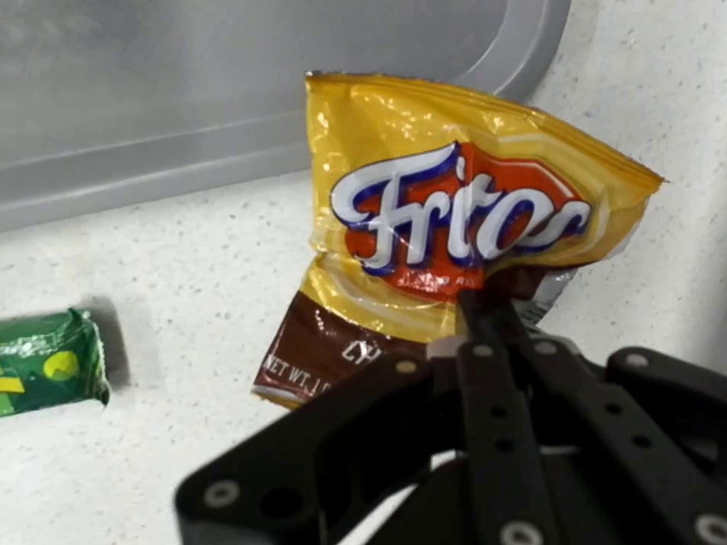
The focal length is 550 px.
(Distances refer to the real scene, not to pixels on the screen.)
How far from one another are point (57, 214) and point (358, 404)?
0.555 feet

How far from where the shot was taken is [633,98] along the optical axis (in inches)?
10.28

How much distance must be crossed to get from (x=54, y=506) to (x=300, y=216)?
21.2cm

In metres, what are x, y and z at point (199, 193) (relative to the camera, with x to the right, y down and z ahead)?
(-0.071, -0.035, 0.243)

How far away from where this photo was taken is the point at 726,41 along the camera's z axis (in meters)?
0.26

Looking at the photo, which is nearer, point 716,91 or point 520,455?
point 520,455

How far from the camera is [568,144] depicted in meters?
0.14

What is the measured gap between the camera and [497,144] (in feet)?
0.47

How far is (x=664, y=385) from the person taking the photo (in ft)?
0.36

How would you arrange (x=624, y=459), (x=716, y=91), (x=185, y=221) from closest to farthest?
1. (x=624, y=459)
2. (x=185, y=221)
3. (x=716, y=91)

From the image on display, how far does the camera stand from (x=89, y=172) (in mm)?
219

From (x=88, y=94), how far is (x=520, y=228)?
17.1 cm

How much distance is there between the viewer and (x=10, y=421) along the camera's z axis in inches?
10.95

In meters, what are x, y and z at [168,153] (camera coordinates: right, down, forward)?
(-0.078, -0.048, 0.223)

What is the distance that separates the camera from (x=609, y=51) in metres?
0.25

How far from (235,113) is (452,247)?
0.12 metres

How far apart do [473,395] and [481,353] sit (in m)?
0.02

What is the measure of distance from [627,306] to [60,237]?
0.985 ft

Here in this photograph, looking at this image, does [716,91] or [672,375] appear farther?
[716,91]

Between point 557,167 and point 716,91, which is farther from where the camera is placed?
point 716,91

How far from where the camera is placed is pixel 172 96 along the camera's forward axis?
220 millimetres

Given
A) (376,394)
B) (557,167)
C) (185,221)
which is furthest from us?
(185,221)

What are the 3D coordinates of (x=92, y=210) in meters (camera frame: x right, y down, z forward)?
(-0.106, -0.024, 0.220)
